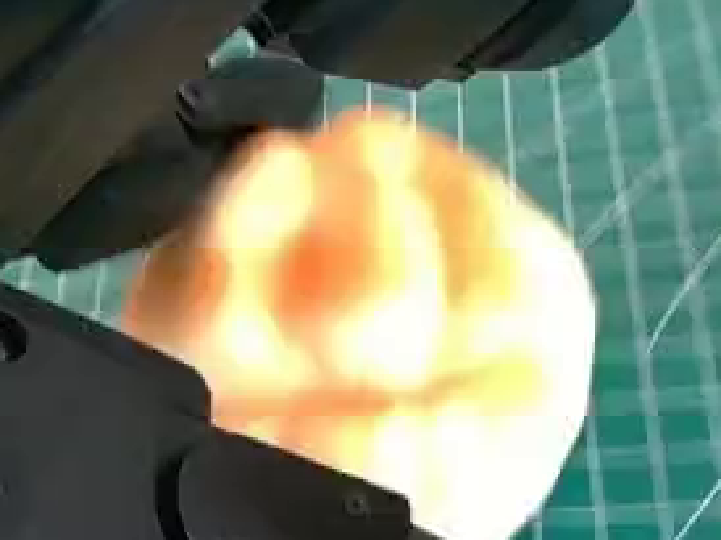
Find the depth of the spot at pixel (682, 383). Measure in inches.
7 in
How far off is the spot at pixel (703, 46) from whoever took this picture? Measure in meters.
0.22 m
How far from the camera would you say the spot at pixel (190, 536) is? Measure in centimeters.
8 cm
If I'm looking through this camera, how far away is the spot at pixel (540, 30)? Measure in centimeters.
12 cm
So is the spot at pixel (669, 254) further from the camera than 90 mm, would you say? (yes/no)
yes
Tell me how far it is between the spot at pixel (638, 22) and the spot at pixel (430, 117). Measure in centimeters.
5 cm
